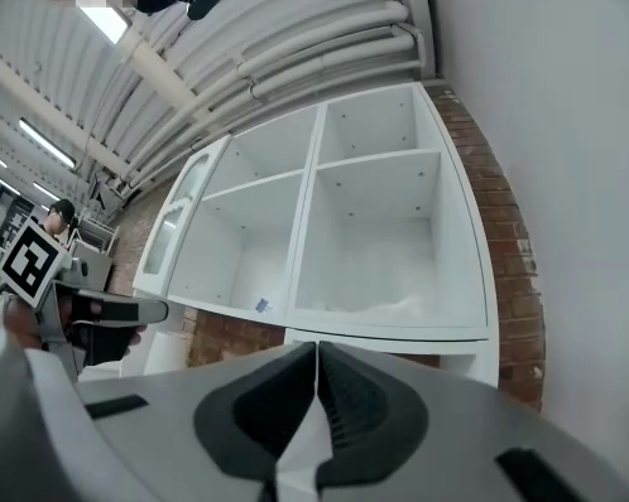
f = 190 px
> For this image, determine the depth of the spot at 377,241. Measure in millimetres. Format: JSON
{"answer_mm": 540}
> Where along the depth axis is the spot at 469,302, counting from the camera in millimetres? Format: JSON
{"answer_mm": 222}
> Tell me the distance from the viewpoint to the spot at 316,329. Measure in millimetres. Format: JSON
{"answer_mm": 268}
